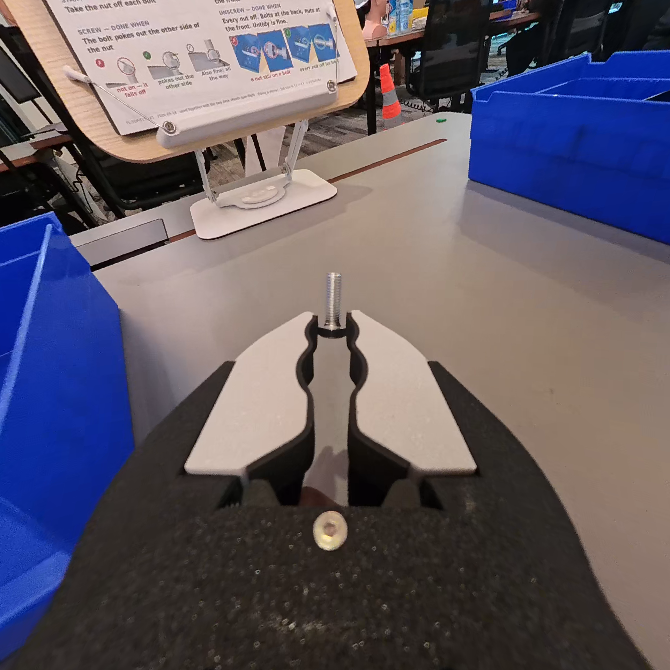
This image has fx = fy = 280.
(1) Camera distance of the spot at (106, 33)? In cm, please. Round it. Number only.
Solution: 26
(2) The spot at (89, 3) or the spot at (329, 105), which one's closer?
Solution: spot at (89, 3)
(3) Please report the distance between the lens and the spot at (12, 550). In cm, please. Round it. Number only.
Solution: 16
(4) What is the depth value of the spot at (392, 332)? In cm, please. Round it. Number only.
Solution: 11
(5) Find the real distance, not the image one, between the spot at (329, 105) and the spot at (5, 400). In cm, please. Round it. Number only.
Solution: 41
(6) Say the depth of the spot at (633, 628). In cm, please. Round it. Number only.
Solution: 11
(7) I want to know how far the spot at (5, 400) is from the camera. In cm, please. Round it. Number only.
Solution: 11
